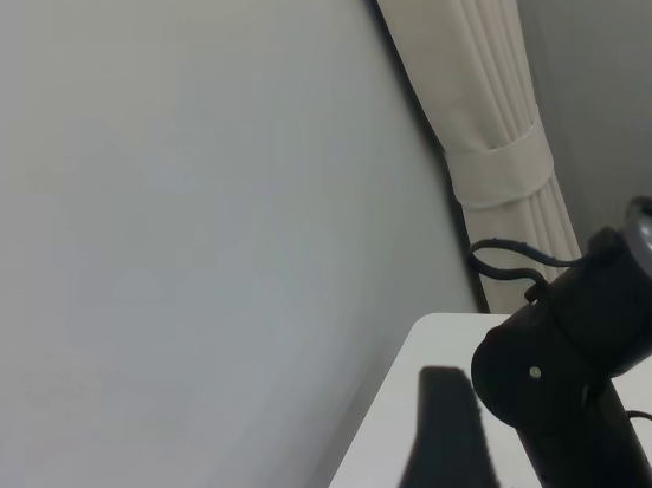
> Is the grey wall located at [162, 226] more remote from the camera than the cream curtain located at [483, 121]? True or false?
False.
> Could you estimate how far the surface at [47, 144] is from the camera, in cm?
56.2 cm or so.
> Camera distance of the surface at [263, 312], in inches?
Roughly 31.6 in.
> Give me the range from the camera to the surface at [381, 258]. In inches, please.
It's about 42.1 in away.
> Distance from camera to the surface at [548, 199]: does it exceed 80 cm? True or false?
True.
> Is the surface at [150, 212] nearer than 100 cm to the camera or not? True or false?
True.
